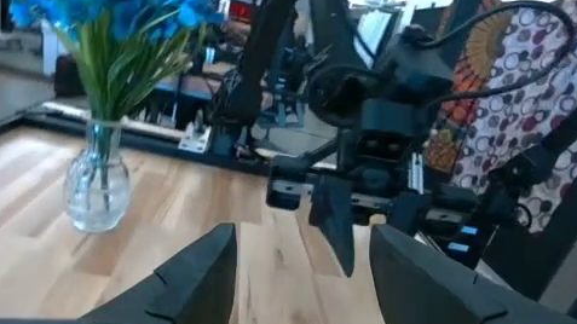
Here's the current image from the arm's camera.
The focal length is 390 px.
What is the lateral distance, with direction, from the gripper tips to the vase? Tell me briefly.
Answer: 203 millimetres left.
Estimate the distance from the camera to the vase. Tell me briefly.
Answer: 426 millimetres.
